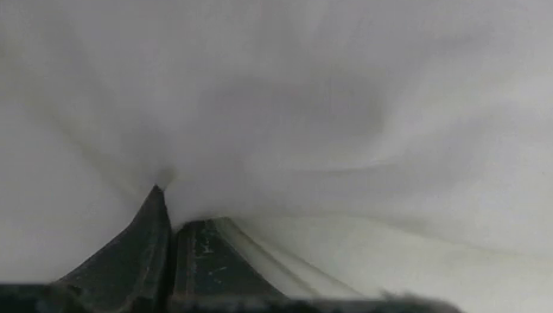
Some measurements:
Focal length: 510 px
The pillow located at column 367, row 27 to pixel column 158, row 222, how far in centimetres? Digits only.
11.2
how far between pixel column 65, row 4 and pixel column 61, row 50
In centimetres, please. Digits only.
1.6
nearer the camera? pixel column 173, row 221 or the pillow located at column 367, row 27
pixel column 173, row 221
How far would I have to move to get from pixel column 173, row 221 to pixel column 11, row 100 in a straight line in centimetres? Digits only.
10.5
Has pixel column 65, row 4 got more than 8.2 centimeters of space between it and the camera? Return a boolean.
True
